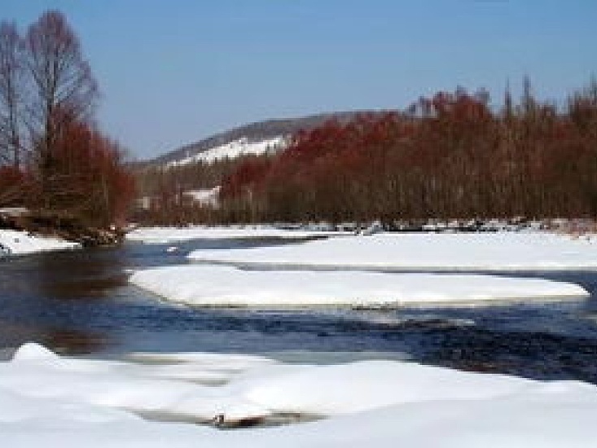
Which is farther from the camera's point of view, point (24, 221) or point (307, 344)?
point (24, 221)

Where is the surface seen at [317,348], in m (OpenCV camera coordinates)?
(0.32, 2.10, 14.87)

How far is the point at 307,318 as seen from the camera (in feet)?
62.3

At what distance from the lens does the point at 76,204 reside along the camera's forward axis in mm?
51444

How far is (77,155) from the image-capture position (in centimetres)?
5598

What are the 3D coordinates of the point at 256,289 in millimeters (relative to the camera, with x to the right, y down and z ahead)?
(-1067, 1685, 22579)

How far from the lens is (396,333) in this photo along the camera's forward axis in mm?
16312

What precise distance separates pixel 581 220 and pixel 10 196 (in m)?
40.8

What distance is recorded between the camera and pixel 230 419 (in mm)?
8742

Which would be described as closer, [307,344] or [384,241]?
[307,344]

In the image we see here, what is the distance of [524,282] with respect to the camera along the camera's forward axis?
75.6 feet

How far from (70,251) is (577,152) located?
152 feet

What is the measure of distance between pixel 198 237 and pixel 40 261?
36.5 meters

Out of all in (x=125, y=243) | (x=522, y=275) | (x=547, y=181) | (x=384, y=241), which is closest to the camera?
(x=522, y=275)

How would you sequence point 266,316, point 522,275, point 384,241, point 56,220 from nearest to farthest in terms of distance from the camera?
point 266,316 < point 522,275 < point 384,241 < point 56,220

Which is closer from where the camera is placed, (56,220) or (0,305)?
(0,305)

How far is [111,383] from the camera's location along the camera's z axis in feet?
32.9

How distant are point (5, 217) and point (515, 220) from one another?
1739 inches

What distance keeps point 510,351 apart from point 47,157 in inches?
1730

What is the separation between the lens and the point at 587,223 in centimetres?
5499

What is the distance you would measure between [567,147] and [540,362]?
67.1 meters

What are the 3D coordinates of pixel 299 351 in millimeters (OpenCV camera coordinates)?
(13, 2088, 14391)

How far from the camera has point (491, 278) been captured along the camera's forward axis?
23.7 metres
